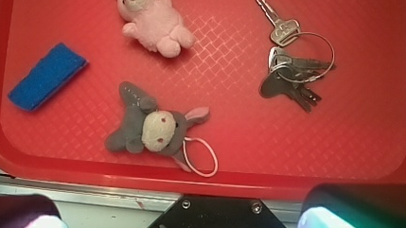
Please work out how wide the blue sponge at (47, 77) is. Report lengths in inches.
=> 1.2 inches
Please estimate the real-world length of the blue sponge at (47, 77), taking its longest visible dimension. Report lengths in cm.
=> 6.8 centimeters
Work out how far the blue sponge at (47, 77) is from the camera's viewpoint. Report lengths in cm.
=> 27.0 centimeters
